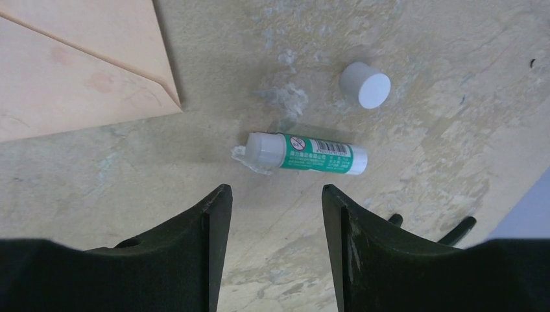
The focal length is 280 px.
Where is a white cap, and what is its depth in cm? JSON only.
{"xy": [365, 84], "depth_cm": 14.4}
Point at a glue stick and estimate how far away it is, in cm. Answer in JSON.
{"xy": [281, 151], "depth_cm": 15.3}
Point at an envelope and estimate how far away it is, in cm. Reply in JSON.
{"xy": [86, 77], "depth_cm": 11.7}
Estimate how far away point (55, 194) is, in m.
0.14
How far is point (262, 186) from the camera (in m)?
0.19
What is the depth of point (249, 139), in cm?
15.9
